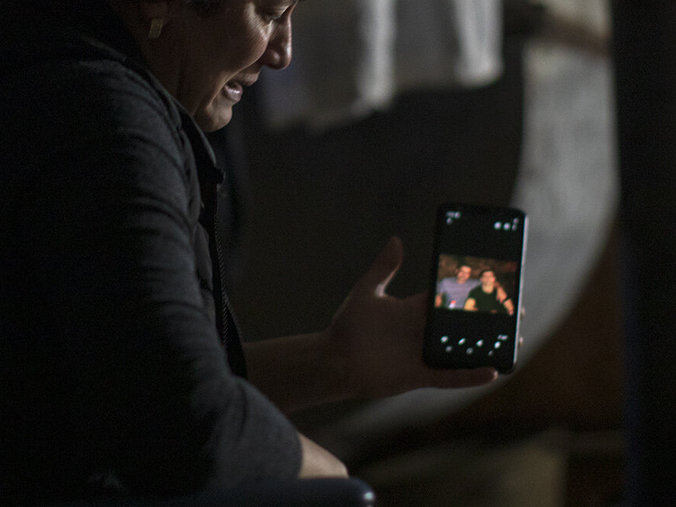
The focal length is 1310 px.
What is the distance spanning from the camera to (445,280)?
1010mm

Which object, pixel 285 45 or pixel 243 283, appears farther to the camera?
pixel 243 283

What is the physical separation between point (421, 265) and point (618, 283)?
1.85ft

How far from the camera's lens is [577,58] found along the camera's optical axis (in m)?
2.49

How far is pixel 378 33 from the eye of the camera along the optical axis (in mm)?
2046

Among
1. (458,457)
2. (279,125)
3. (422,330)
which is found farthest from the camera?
(458,457)

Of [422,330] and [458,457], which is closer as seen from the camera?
[422,330]

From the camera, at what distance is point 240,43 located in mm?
1002

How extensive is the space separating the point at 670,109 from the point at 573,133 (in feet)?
2.42

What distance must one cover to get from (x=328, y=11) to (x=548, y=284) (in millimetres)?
833

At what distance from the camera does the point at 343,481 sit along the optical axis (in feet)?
2.37

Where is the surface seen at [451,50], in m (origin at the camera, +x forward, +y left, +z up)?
(2.09, -0.18, 0.32)

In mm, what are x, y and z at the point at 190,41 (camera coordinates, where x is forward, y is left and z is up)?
(987, 113, 162)

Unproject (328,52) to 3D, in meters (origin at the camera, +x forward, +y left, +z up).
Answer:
(2.06, 0.01, 0.32)

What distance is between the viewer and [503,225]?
1.04m

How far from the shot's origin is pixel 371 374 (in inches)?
41.6

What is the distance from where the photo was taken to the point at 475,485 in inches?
104

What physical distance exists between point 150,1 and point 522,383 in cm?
205

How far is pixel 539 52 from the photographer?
2335 millimetres

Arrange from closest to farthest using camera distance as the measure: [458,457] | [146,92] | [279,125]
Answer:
[146,92]
[279,125]
[458,457]

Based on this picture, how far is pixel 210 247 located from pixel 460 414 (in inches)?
77.2

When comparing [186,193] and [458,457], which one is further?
[458,457]

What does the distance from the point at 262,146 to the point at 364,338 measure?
1.31 m
